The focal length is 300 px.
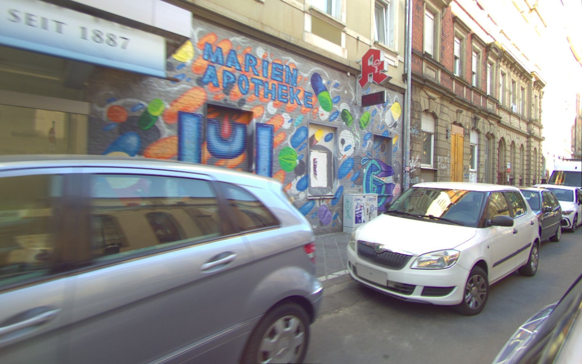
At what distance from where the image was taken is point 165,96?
503cm

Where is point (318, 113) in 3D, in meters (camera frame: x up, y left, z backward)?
(1.52, -0.77, -7.34)

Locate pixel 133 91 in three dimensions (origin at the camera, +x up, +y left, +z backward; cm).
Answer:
(131, 241, -472)

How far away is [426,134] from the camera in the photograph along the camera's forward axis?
11.7m

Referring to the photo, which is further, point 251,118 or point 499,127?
point 499,127

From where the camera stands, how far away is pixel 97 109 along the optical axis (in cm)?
438

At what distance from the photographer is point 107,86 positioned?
14.7 feet

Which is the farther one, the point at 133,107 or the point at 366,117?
the point at 366,117

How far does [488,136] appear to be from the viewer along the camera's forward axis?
15.9 metres

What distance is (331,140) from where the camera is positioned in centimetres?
783

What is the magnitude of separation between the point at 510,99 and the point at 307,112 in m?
16.5

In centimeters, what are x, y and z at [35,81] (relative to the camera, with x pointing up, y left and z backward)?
(138, 374, -446)

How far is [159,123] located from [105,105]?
0.79 metres

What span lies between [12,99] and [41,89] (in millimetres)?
989

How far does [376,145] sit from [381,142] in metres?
0.31

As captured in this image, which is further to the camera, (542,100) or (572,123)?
(572,123)

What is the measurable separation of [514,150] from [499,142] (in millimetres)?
3701

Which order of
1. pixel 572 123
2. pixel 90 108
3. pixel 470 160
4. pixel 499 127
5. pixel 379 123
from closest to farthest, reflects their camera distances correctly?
pixel 90 108, pixel 379 123, pixel 470 160, pixel 499 127, pixel 572 123

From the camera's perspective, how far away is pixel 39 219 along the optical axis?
8.05 feet

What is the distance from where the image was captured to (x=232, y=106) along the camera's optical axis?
582cm

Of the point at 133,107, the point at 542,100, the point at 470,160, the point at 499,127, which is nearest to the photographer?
the point at 133,107

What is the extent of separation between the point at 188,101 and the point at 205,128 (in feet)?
1.70

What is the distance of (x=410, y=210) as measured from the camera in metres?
4.47
